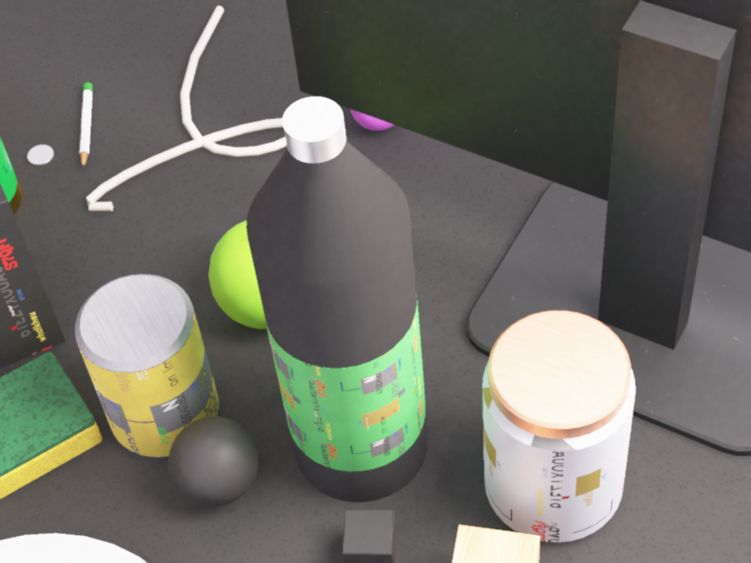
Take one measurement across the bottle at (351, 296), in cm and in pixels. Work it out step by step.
Real size ≈ 8.5 cm
Edges: (265, 315), (415, 283)
Apparent size = √((415 - 265)² + (315 - 283)²) = 153 px
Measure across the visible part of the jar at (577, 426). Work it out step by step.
Real size ≈ 8.4 cm
Edges: (483, 426), (630, 426)
Apparent size = 630 - 483 = 147 px
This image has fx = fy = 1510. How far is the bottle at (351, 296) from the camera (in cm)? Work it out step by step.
Distance from the camera = focal length · real size / apparent size = 1510 · 8.5 / 153 = 83.9 cm
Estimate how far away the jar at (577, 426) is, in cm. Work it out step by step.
Distance from the camera = focal length · real size / apparent size = 1510 · 8.4 / 147 = 86.3 cm
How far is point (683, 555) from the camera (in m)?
0.931
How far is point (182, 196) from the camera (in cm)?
113.4
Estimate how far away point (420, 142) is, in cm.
115.1
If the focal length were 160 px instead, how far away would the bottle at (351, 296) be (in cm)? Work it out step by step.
Distance from the camera = focal length · real size / apparent size = 160 · 8.5 / 153 = 8.9 cm
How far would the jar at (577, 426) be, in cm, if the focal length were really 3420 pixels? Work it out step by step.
Distance from the camera = focal length · real size / apparent size = 3420 · 8.4 / 147 = 195.4 cm
